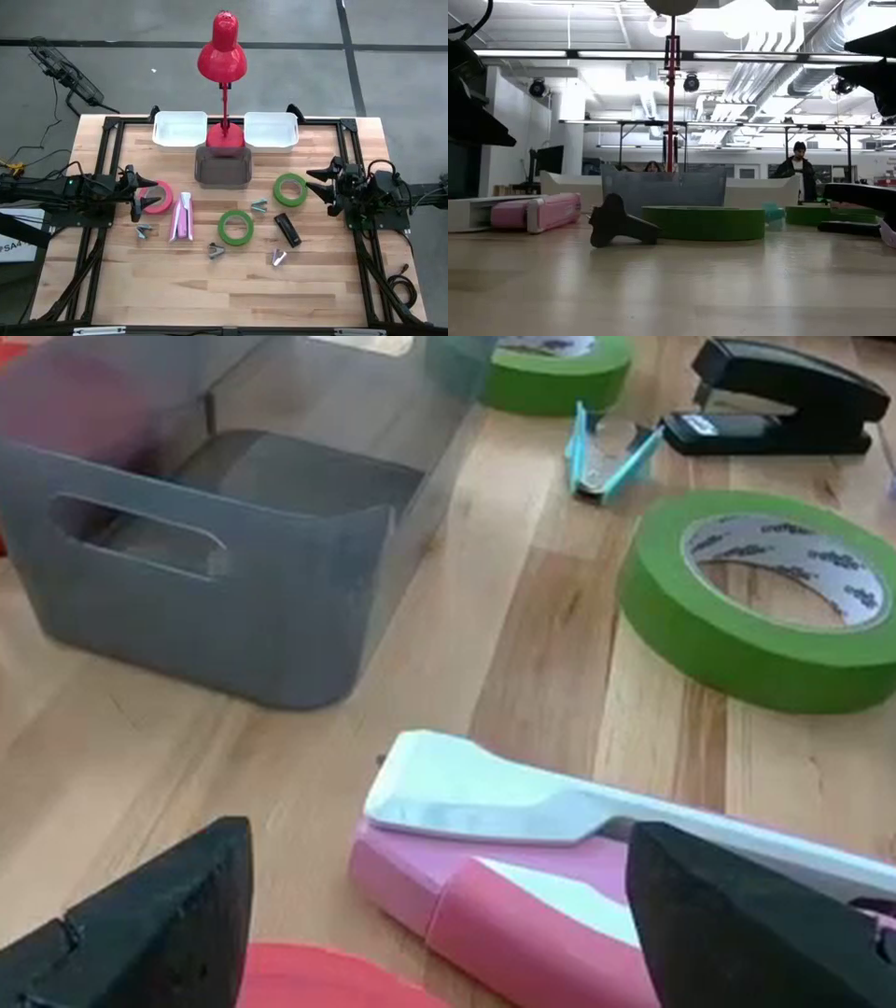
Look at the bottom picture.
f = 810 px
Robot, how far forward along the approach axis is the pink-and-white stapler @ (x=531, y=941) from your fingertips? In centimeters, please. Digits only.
6.7
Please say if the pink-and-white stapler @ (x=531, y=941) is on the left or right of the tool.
right
